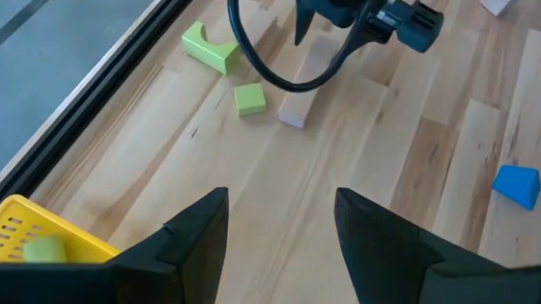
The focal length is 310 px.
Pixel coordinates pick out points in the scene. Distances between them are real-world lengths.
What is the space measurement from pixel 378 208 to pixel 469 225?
0.925ft

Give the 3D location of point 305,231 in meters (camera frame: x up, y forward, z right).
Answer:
(-0.076, 0.303, 0.033)

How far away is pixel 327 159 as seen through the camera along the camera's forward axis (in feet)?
1.089

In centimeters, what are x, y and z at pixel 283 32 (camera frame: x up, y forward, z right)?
(15.2, 39.6, 1.6)

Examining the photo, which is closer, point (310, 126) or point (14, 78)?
point (310, 126)

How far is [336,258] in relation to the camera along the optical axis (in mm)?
294

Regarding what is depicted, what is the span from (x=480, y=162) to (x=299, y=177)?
0.636 ft

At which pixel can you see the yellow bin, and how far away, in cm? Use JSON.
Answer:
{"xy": [5, 234], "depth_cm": 24.5}

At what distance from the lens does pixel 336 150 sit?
1.103 feet

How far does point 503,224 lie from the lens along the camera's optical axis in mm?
313

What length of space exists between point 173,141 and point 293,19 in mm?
222

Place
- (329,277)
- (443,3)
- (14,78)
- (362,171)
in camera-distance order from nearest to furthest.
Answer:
1. (329,277)
2. (362,171)
3. (443,3)
4. (14,78)

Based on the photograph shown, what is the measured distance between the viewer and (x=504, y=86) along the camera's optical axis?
0.378 m

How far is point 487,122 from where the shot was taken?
35.7 cm

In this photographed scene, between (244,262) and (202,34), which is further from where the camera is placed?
(202,34)

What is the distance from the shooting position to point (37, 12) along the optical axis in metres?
1.566

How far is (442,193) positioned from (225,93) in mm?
254

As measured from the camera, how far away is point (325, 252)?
0.971 ft
